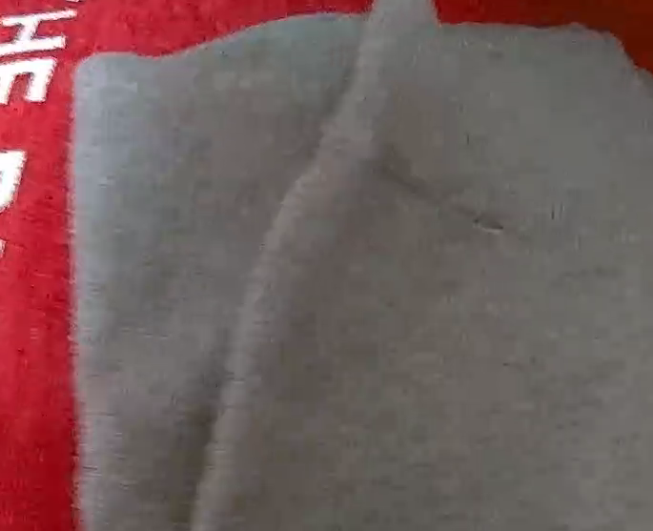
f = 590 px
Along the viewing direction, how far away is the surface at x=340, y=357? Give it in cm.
14.4 centimeters
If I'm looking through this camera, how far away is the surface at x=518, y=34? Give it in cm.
21.4 centimeters
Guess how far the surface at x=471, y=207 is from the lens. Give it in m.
0.170 meters
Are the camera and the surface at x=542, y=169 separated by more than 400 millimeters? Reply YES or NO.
NO
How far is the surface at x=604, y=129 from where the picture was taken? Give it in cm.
19.8 centimeters
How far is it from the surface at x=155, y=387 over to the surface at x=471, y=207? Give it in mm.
103 millimeters
